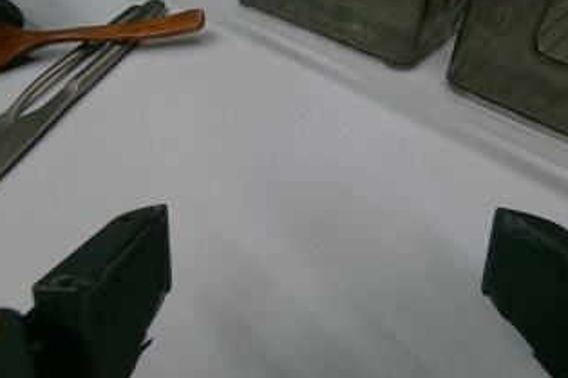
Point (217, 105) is 0.00 meters above the work surface.
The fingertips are 0.04 meters off the work surface.
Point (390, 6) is 0.03 meters above the work surface.
